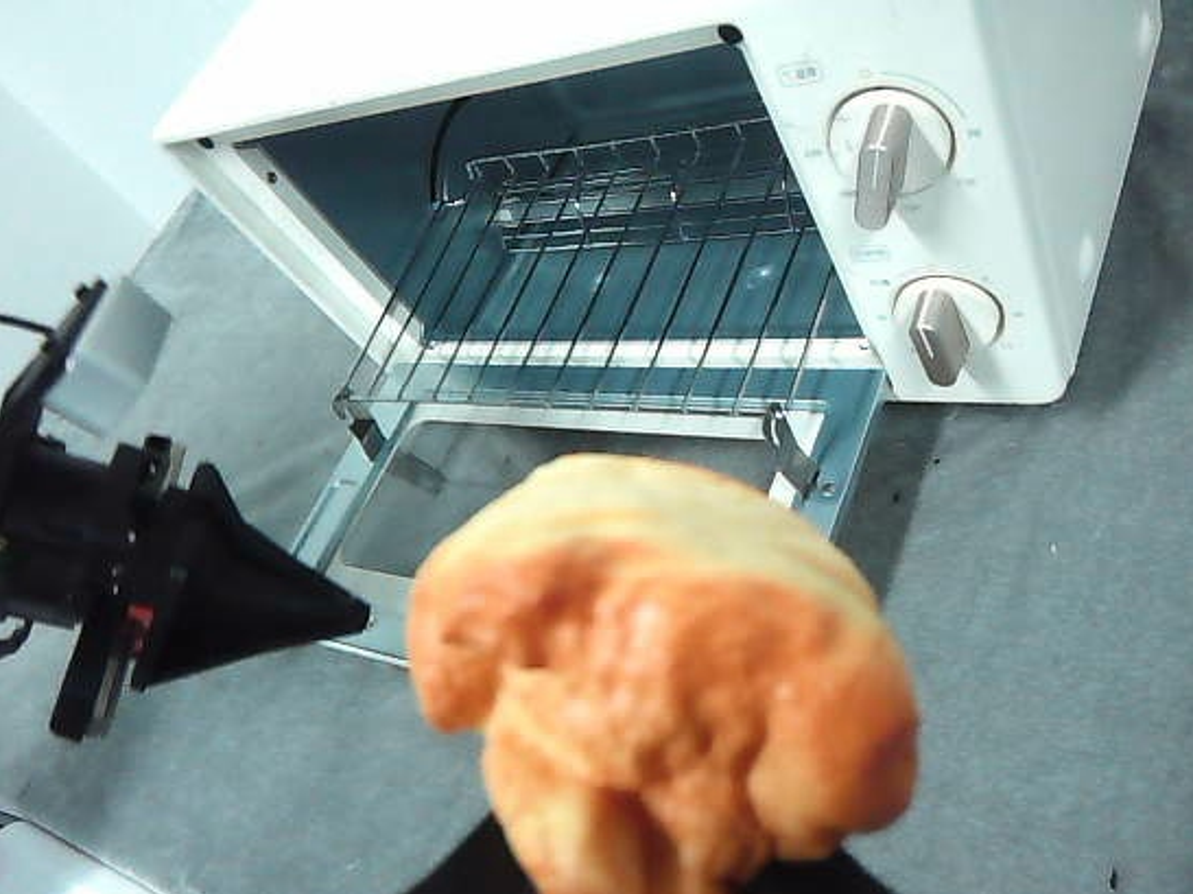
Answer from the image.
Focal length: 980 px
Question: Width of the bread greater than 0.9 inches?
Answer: yes

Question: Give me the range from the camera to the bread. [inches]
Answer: 3.1 inches

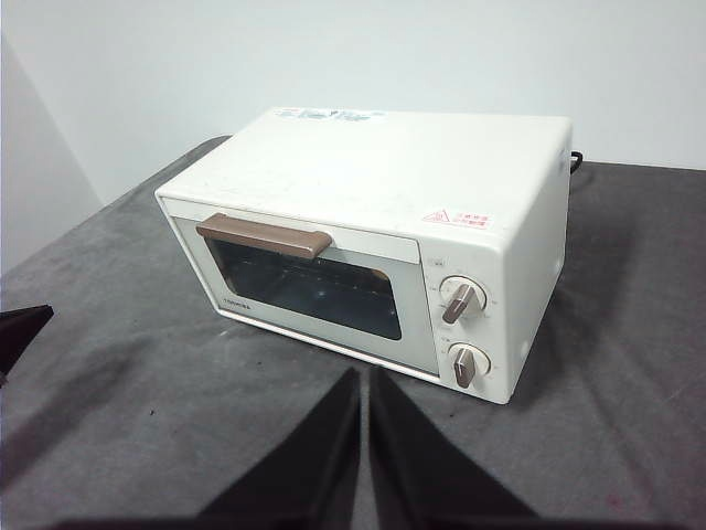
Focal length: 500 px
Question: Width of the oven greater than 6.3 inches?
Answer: yes

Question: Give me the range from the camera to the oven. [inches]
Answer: 15.6 inches

